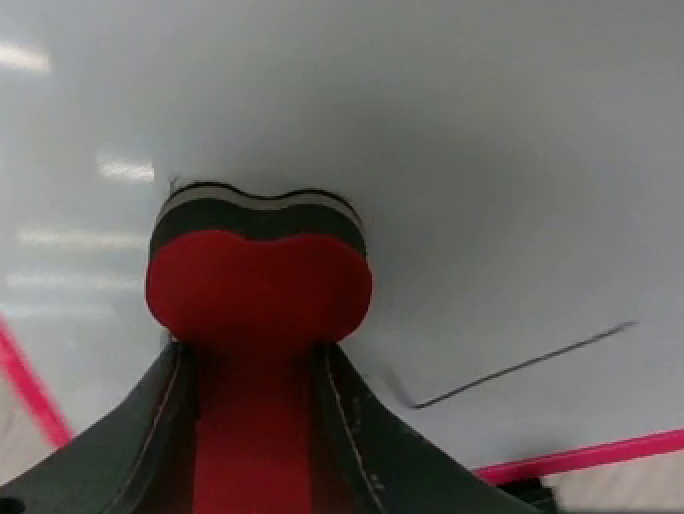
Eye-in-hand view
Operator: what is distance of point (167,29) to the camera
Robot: Roughly 131 millimeters.
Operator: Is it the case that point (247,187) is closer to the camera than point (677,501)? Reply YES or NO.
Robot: YES.
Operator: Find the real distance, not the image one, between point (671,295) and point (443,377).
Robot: Roughly 50 millimeters.
